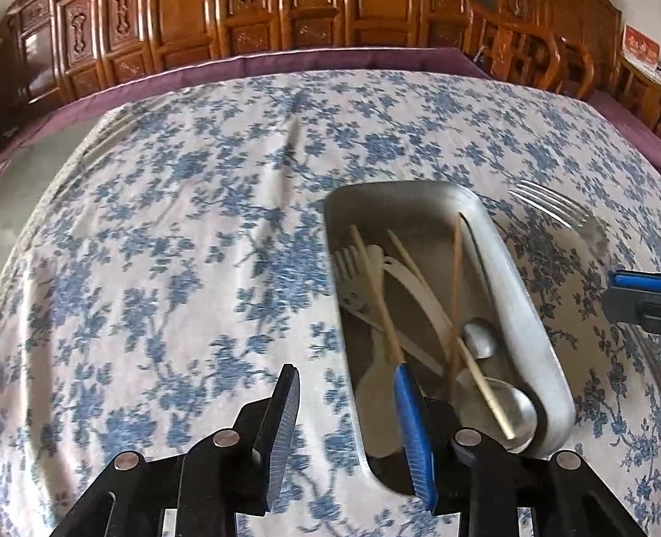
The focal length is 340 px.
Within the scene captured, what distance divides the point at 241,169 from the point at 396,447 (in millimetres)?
312

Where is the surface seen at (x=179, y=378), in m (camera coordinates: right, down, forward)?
(-0.107, 0.075, 0.213)

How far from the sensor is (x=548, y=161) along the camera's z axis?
1.249 feet

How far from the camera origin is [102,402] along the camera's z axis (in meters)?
0.198

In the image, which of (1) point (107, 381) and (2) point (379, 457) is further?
(1) point (107, 381)

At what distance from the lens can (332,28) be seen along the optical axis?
981mm

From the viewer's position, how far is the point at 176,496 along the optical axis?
0.063 meters

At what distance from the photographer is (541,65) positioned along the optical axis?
26.13 inches

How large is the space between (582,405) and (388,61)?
3.332ft

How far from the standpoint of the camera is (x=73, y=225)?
0.318 meters

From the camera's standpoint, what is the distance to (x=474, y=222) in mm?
246

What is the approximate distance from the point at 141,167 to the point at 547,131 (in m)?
0.604

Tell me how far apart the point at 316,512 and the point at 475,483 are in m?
0.144

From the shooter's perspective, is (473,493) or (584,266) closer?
(473,493)

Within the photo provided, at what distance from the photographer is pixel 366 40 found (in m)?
1.014

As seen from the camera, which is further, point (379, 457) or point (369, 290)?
point (369, 290)

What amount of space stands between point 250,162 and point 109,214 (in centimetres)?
17.4

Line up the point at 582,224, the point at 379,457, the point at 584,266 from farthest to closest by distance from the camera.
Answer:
the point at 584,266, the point at 379,457, the point at 582,224

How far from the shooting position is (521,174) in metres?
0.357

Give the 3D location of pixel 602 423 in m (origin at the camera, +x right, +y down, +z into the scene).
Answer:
(0.205, 0.115, 0.176)

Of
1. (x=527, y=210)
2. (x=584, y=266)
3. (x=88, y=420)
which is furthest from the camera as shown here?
(x=527, y=210)

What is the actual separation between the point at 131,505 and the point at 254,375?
16.5 centimetres

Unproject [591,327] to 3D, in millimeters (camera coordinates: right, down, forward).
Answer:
(225, 48, 228)
